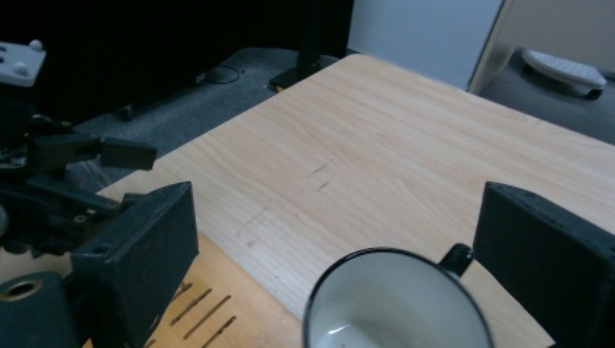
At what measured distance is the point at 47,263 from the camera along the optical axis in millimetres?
275

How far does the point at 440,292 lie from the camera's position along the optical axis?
0.165 metres

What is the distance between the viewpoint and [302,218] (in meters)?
0.309

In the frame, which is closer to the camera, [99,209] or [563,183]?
[99,209]

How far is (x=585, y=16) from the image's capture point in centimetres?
109.8

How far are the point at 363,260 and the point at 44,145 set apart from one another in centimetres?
21.7

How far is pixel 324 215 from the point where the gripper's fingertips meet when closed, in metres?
0.203

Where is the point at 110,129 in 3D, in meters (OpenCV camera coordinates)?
(-0.867, -0.195, 1.389)

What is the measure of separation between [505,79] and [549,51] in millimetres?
517

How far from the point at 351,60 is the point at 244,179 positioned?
32.8 cm

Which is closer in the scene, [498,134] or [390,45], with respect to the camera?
[498,134]

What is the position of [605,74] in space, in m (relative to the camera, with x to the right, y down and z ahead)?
(1.639, -0.543, 1.717)

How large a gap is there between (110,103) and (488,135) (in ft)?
4.752

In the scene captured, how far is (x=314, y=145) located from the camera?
38.7cm

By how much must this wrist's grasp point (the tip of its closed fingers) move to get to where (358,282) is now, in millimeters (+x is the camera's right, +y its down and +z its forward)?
(22, 58, 75)

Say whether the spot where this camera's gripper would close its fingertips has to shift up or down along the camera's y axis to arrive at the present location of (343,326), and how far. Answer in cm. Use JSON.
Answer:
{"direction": "down", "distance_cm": 10.5}

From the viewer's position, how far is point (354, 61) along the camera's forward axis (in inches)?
21.60

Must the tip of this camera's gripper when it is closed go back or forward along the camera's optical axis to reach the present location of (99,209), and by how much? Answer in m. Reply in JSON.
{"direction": "forward", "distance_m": 0.069}

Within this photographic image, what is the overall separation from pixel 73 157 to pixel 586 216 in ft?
1.523

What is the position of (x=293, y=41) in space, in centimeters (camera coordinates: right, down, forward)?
(-6.4, -67.2, 159.4)

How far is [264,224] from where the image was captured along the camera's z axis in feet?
0.996

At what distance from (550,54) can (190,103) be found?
1.557 metres

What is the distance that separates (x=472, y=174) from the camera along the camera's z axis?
1.170ft

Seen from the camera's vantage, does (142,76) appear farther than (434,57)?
No

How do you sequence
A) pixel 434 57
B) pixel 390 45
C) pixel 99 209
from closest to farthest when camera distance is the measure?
pixel 99 209 < pixel 434 57 < pixel 390 45

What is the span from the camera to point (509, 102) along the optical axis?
1.563m

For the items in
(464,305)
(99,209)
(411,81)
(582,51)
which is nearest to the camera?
(464,305)
